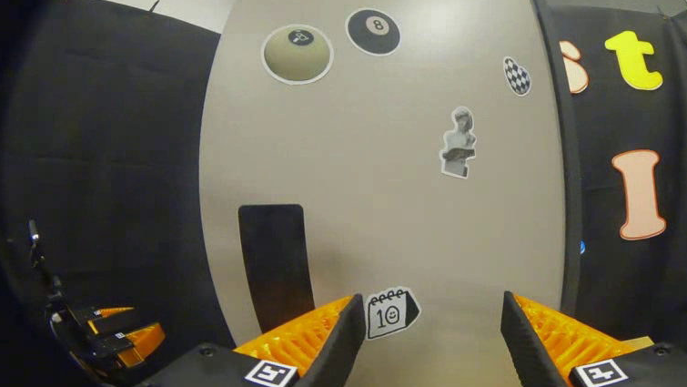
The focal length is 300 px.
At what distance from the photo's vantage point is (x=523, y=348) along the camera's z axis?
89 millimetres

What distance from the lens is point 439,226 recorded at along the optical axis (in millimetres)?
192

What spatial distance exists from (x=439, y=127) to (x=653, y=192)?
79.6 centimetres

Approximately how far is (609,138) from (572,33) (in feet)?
1.495

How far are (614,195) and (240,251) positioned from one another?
848 millimetres

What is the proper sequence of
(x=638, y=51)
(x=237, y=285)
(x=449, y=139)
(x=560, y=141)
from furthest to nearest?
(x=638, y=51) > (x=560, y=141) > (x=449, y=139) > (x=237, y=285)

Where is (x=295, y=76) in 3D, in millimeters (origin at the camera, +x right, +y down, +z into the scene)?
(-32, -75, 156)

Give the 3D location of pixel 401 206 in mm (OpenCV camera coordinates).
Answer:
(37, 9, 182)

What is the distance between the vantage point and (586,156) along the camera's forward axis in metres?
0.569

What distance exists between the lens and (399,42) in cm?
18.1

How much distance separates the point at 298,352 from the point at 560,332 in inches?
4.14

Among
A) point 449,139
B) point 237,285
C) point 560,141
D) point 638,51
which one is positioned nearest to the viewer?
point 237,285

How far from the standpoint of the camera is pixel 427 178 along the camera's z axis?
0.621ft

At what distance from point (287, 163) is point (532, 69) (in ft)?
0.931

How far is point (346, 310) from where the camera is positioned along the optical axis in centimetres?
13.5

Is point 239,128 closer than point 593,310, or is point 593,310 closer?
point 239,128

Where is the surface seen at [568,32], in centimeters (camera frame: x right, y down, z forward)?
(69.6, -62.5, 60.2)

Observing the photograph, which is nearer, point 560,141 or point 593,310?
point 560,141

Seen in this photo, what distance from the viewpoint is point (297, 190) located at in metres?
0.158

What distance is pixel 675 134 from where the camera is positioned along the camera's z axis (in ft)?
1.281

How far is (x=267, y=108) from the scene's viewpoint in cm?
15.1

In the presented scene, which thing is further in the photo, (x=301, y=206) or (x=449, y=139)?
(x=449, y=139)

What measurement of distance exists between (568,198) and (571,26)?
2.895 ft
